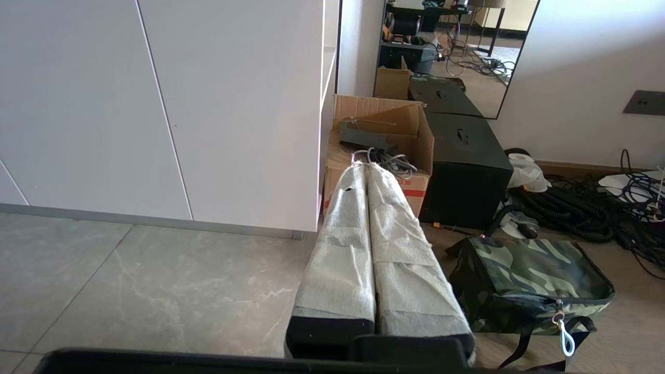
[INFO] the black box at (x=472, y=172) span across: 9 in.
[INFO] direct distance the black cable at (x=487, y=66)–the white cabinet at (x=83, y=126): 50 in.
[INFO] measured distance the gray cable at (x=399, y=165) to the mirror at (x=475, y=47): 22 in.
